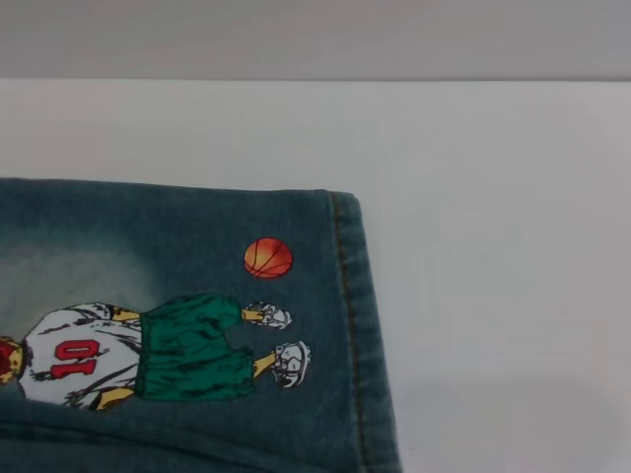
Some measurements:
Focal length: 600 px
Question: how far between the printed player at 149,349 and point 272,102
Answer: around 20.4 cm

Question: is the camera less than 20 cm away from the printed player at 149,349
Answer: no

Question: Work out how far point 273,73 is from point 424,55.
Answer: around 10.8 cm

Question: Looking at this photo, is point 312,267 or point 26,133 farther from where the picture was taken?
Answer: point 26,133

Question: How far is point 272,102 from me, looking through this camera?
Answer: around 41.8 cm

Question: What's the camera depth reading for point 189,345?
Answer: around 28.8 cm

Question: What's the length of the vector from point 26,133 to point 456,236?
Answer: around 28.5 cm

